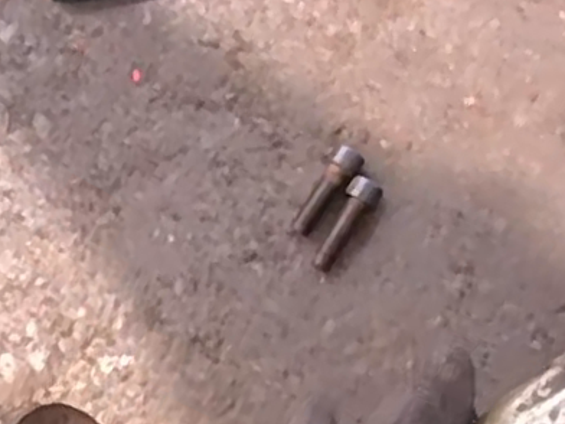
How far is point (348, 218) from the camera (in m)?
0.606
